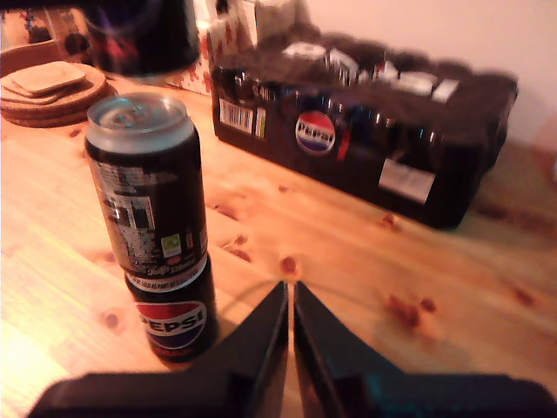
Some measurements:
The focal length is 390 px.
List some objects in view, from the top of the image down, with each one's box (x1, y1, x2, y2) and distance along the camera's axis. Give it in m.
1. black pepsi can: [81, 0, 199, 78]; 0.220 m
2. black pepsi multipack: [211, 26, 518, 228]; 0.447 m
3. square cork coaster: [10, 61, 85, 97]; 0.653 m
4. round cork trivet: [0, 64, 107, 119]; 0.660 m
5. round cork trivet: [2, 84, 117, 128]; 0.654 m
6. black pepsi can: [85, 93, 207, 280]; 0.209 m
7. black pepsi can: [124, 255, 218, 362]; 0.293 m

